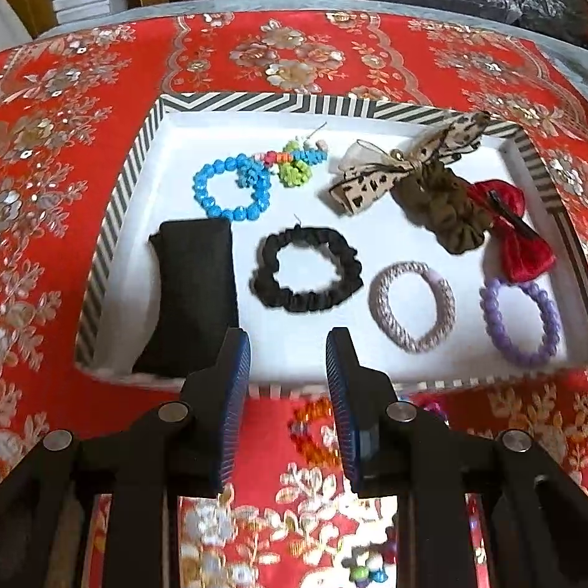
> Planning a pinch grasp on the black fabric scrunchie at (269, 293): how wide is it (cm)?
I'd put it at 6.5 centimeters.
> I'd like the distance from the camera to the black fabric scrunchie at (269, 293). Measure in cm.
Maybe 22.9 centimeters.
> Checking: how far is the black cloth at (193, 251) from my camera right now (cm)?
21.9 centimeters.
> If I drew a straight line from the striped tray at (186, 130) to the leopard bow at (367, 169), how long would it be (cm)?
15.9 centimeters or so.
